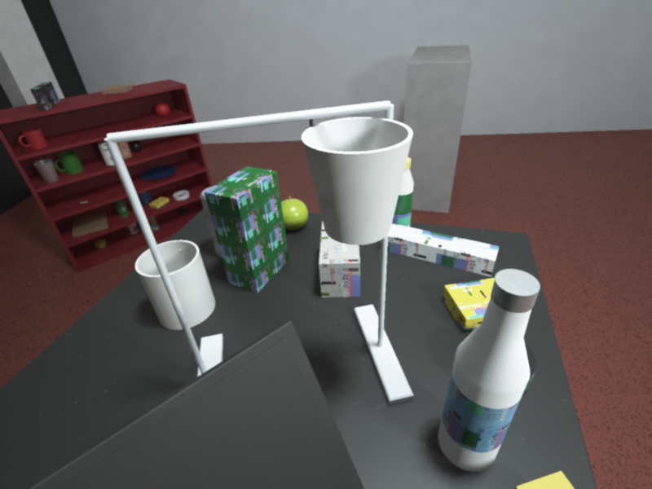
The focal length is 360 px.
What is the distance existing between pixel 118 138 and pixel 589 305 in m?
1.964

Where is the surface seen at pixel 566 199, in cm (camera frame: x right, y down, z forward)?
(162.2, -30.5, 244.3)

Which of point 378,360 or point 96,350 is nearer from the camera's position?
point 378,360

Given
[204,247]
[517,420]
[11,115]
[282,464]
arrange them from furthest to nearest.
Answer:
[11,115] → [204,247] → [517,420] → [282,464]

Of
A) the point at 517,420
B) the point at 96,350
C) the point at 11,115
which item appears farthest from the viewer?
the point at 11,115

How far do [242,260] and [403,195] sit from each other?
323mm

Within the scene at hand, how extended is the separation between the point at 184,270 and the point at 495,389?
41.0 cm

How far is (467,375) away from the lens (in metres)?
0.308

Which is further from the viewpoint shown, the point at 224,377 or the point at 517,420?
the point at 517,420

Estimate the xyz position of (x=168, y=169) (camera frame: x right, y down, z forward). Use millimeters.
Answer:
(-1021, -488, 2349)

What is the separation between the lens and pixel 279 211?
24.59 inches

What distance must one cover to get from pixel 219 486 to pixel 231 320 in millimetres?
333

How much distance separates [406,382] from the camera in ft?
1.472

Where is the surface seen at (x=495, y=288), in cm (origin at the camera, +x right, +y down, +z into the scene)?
(12.6, 3.3, 26.8)

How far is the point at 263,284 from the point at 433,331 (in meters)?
0.289

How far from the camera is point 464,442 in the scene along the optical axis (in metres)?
0.350

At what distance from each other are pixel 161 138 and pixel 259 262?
2101 millimetres

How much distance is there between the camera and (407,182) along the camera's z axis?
67.8 cm

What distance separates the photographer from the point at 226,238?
0.577m

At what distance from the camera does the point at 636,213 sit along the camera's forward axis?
2246 mm

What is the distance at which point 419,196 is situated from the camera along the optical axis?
2374 mm

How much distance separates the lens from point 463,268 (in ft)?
2.079
